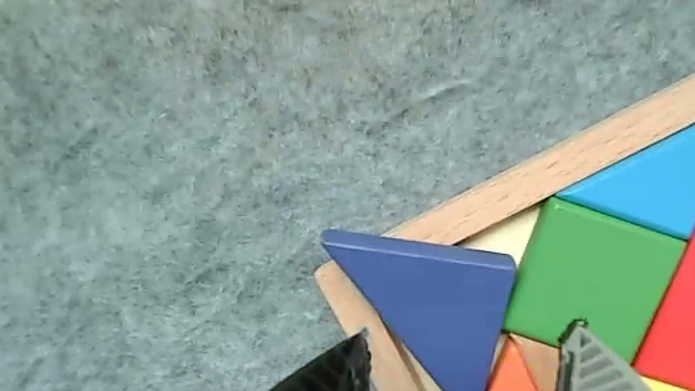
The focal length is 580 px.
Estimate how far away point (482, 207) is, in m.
0.144
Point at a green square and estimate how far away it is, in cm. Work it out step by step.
Location: (602, 269)
Edge pixels: (522, 261), (658, 306)
Apparent size = sqrt((658 - 522)**2 + (306 - 261)**2) = 143 px
Physical size ~ 3.5 cm
Distance from the camera = focal length * physical size / apparent size = 580 * 3.5 / 143 = 14.2 cm
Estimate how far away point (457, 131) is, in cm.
14.8
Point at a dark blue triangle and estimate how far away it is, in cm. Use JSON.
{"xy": [441, 295], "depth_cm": 13.9}
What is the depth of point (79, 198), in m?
0.157
